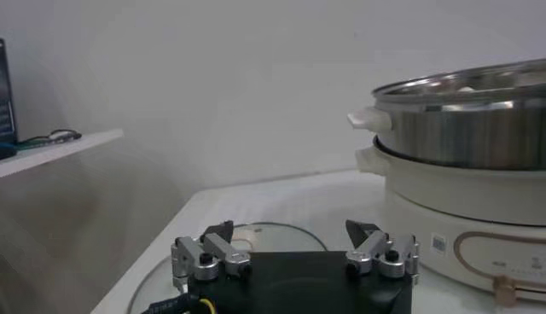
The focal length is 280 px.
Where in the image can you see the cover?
[257, 231]

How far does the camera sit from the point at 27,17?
2.286 feet

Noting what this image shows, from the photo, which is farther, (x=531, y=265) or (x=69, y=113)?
(x=69, y=113)

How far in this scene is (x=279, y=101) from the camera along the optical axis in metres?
0.704

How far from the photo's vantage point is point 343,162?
0.733 m

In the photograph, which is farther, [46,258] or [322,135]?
[46,258]

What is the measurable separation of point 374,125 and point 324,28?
1.325 feet

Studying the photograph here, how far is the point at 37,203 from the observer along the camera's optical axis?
839 mm

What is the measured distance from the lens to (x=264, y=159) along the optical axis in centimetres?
74.9

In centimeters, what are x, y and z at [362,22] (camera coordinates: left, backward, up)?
(-19.8, -63.9, 31.4)

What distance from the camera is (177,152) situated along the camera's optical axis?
76.2cm

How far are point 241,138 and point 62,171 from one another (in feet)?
1.769

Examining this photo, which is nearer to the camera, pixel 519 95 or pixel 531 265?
pixel 519 95

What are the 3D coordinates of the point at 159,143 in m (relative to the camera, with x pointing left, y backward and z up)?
(0.314, -0.759, 0.043)

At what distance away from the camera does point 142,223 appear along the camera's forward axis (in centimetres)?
83.0

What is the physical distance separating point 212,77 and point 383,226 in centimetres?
52.1

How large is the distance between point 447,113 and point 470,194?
0.271 ft

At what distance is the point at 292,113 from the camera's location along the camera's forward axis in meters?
0.710

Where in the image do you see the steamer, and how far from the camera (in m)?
(465, 128), 0.256 m
